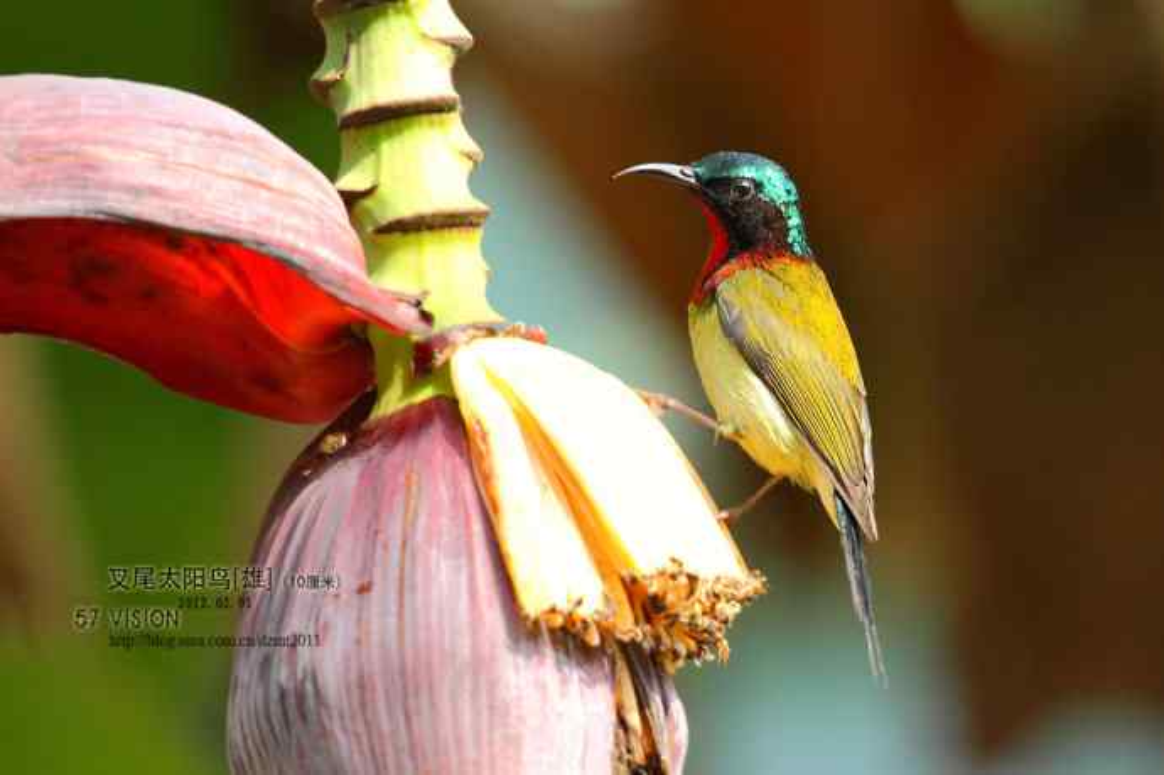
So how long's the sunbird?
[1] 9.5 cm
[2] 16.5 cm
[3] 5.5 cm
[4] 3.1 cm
1
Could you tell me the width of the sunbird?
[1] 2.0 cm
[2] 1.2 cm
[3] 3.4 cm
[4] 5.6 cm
3
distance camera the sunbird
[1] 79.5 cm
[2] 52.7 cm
2
